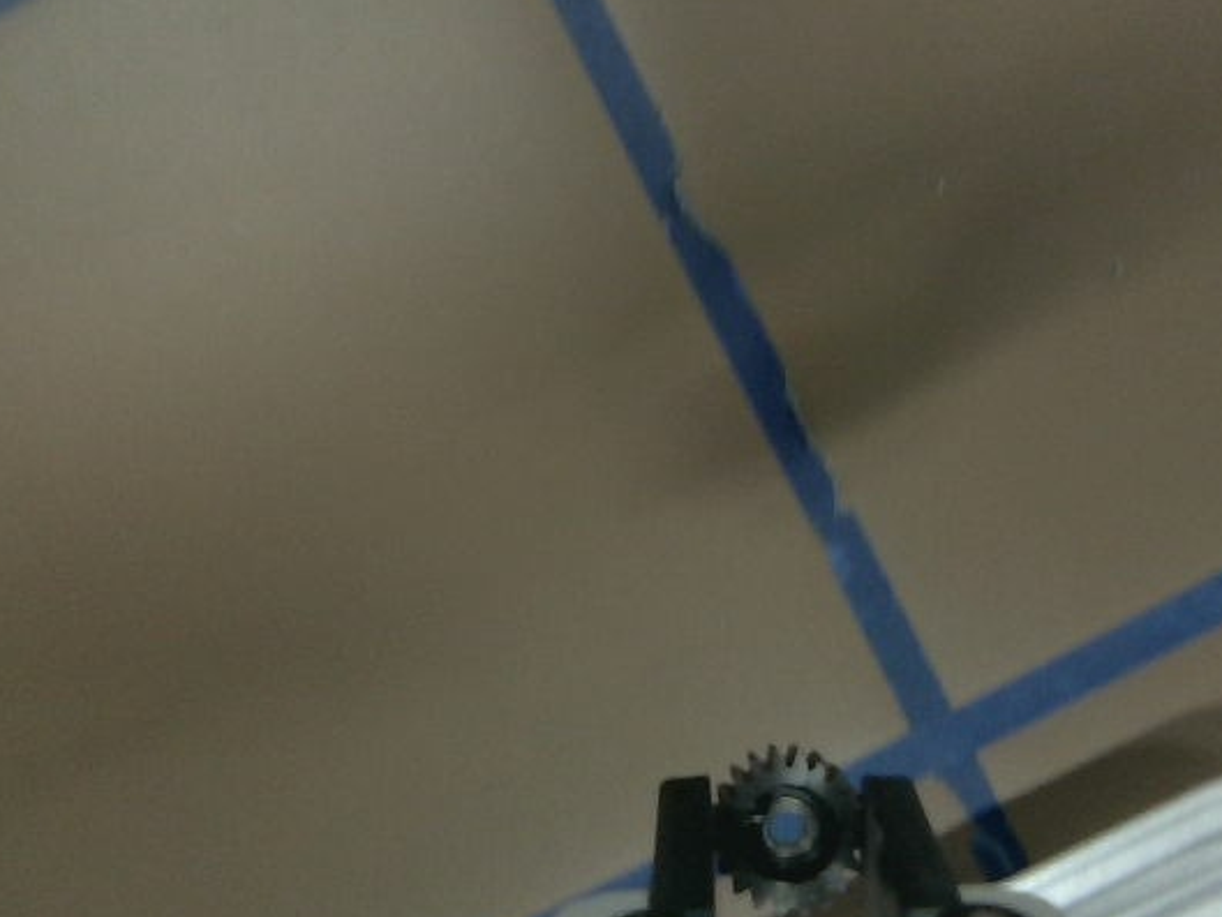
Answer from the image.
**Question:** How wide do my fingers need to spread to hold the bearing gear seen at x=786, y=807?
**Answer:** I'd put it at 1.8 centimeters.

